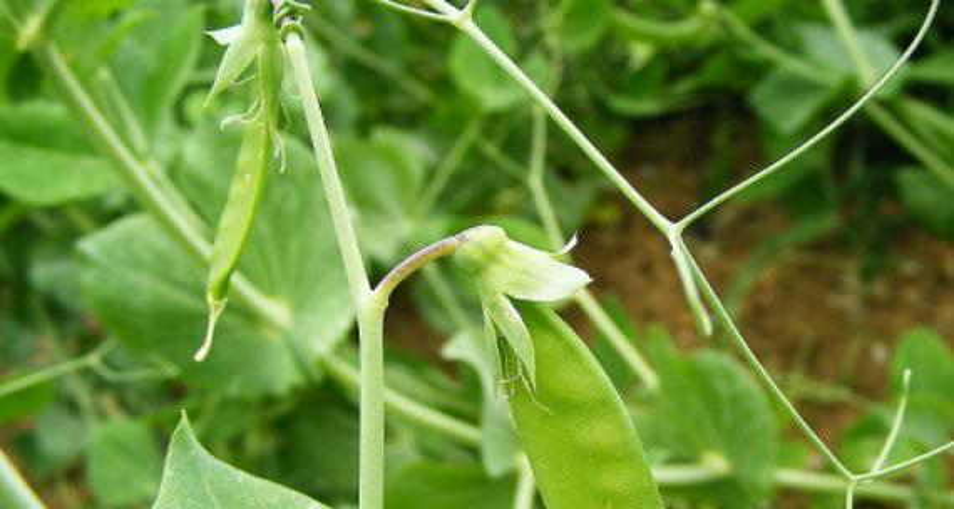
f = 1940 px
(1) Depth reading at the pod tip? Round it. Don't use digits.
Solution: Twenty-two centimetres
(2) Does the camera see the spot at pixel [519, 262] from a shorter distance than the green leaf at [271, 260]?
Solution: Yes
(3) I want to know how far the pea plant stem at [143, 178] is from the camera. Round it. Don't use digits.
Solution: Thirty-one centimetres
(4) Is the spot at pixel [298, 364] set back farther from the camera than the green pea pod at [236, 221]?
Solution: Yes
